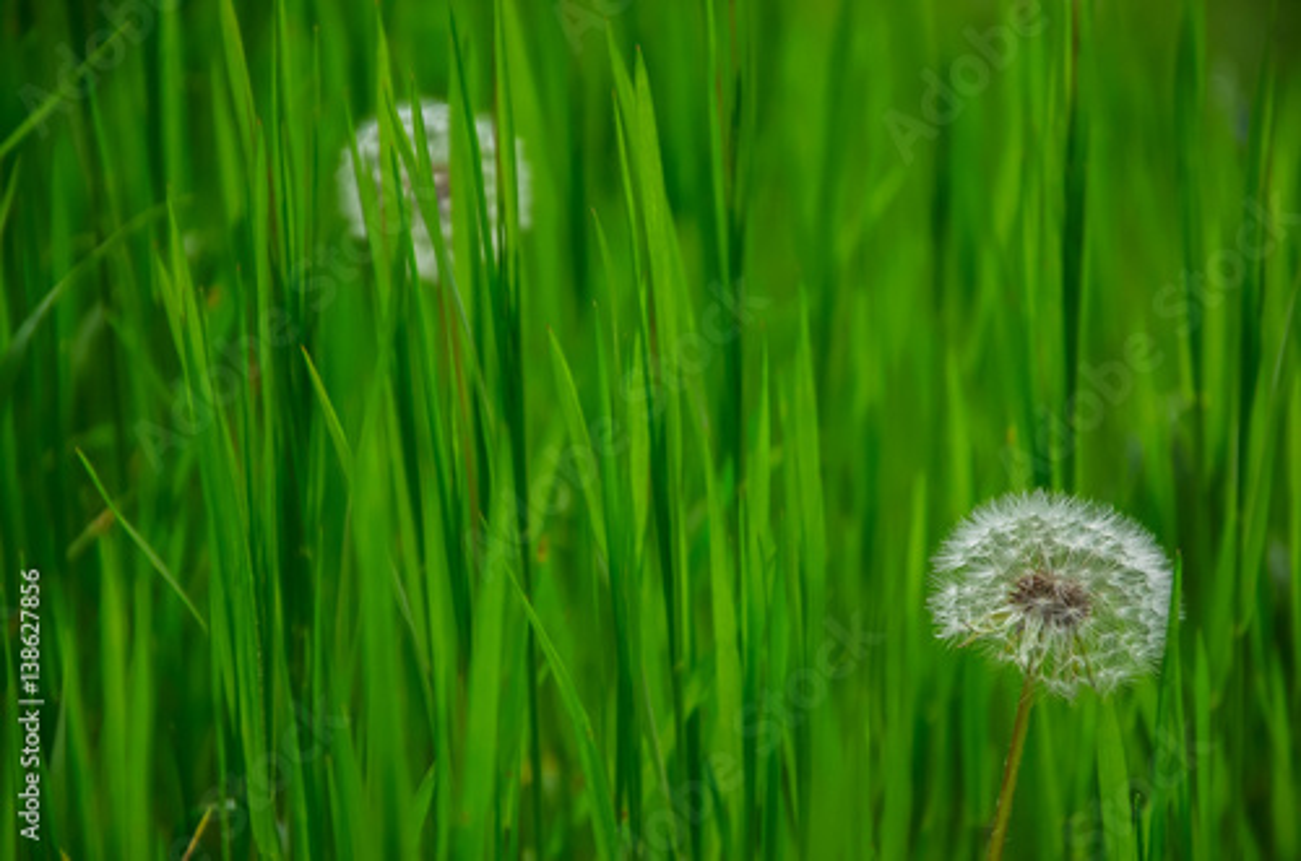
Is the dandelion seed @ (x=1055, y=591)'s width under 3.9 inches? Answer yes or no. Yes.
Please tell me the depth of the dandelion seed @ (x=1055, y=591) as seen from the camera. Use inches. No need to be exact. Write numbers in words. Fourteen inches.
